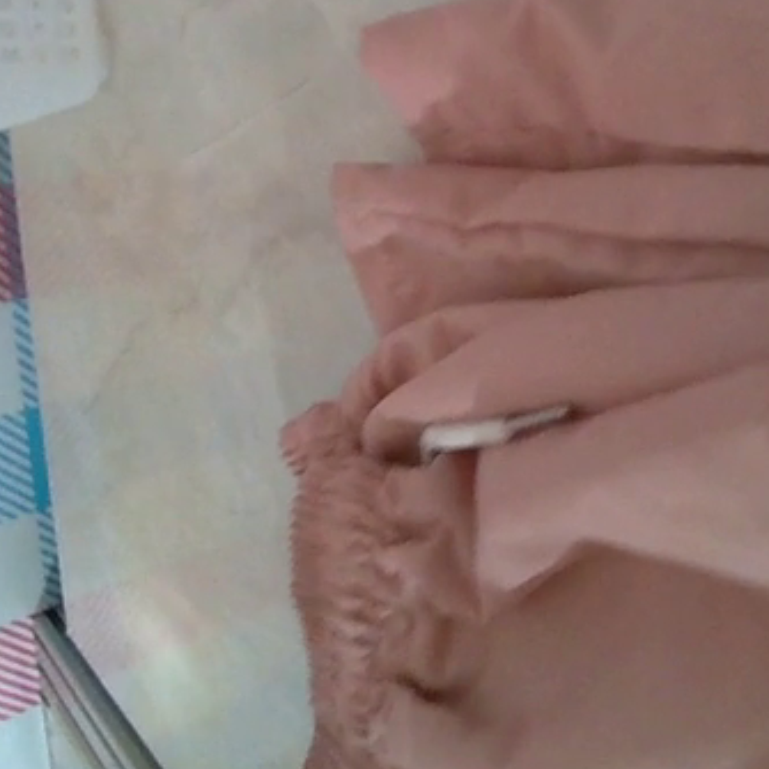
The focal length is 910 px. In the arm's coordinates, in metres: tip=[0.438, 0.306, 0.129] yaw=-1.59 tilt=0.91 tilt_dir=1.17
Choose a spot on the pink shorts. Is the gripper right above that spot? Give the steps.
Pink shorts: at (760, 400)
Spot straight below the gripper: (764, 448)
Offset right in the image ≈ -0.002 m
Offset up in the image ≈ 0.006 m
Image right, in the arm's axes = (cos(yaw), sin(yaw)) = (cos(-1.59), sin(-1.59)) = (-0.019, -1.000)
Image up, in the arm's axes = (-sin(yaw), cos(yaw)) = (1.000, -0.019)
Move = offset right * image right + offset up * image up = -0.002 * (-0.019, -1.000) + 0.006 * (1.000, -0.019) = (0.006, 0.002) m
Goal = tip + move = (0.438, 0.306) + (0.006, 0.002) = (0.444, 0.308) m
Distance to move = sqrt(0.006^2 + 0.002^2) = 0.006 m
Lined up (within 0.02 m)? 0.006 < 0.02, so yes
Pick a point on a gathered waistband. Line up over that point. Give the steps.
Gathered waistband: at (361, 604)
Spot straight below the gripper: (764, 448)
Offset right in the image ≈ -0.106 m
Offset up in the image ≈ -0.071 m
Image right, in the arm's axes = (cos(yaw), sin(yaw)) = (cos(-1.59), sin(-1.59)) = (-0.019, -1.000)
Image up, in the arm's axes = (-sin(yaw), cos(yaw)) = (1.000, -0.019)
Move = offset right * image right + offset up * image up = -0.106 * (-0.019, -1.000) + (-0.071) * (1.000, -0.019) = (-0.069, 0.107) m
Goal = tip + move = (0.438, 0.306) + (-0.069, 0.107) = (0.369, 0.413) m
Distance to move = sqrt((-0.069)^2 + 0.107^2) = 0.127 m
Lined up already (within 0.02 m)? 0.127 >= 0.02, so no
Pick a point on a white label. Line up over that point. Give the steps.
White label: at (496, 430)
Spot straight below the gripper: (764, 448)
Offset right in the image ≈ -0.062 m
Offset up in the image ≈ -0.015 m
Image right, in the arm's axes = (cos(yaw), sin(yaw)) = (cos(-1.59), sin(-1.59)) = (-0.019, -1.000)
Image up, in the arm's axes = (-sin(yaw), cos(yaw)) = (1.000, -0.019)
Move = offset right * image right + offset up * image up = -0.062 * (-0.019, -1.000) + (-0.015) * (1.000, -0.019) = (-0.014, 0.062) m
Goal = tip + move = (0.438, 0.306) + (-0.014, 0.062) = (0.424, 0.368) m
Distance to move = sqrt((-0.014)^2 + 0.062^2) = 0.064 m
Lined up already (within 0.02 m)? 0.064 >= 0.02, so no
